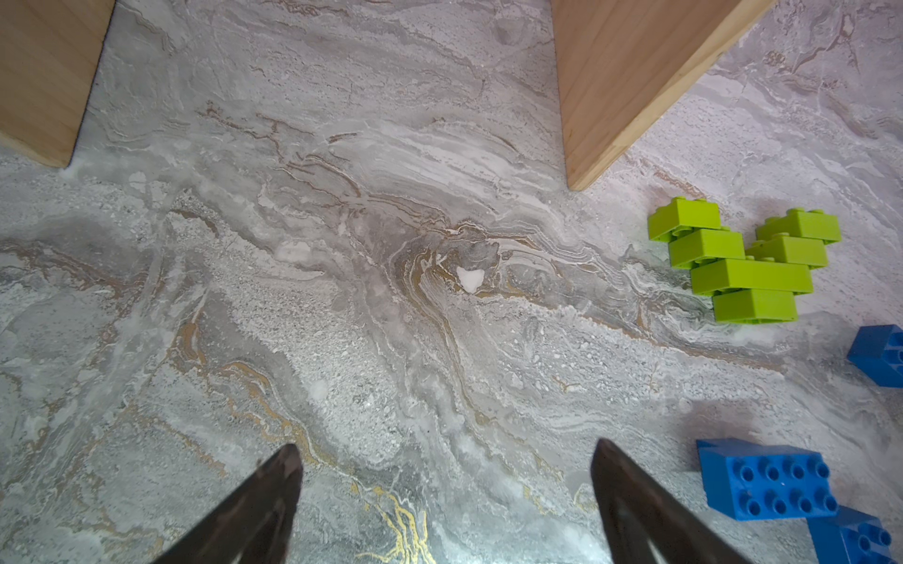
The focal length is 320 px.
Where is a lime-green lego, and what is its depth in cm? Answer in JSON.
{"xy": [685, 216], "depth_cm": 22.8}
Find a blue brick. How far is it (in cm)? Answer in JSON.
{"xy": [760, 482], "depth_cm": 18.4}
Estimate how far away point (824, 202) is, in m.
0.280
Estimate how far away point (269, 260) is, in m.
0.226
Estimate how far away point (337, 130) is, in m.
0.253
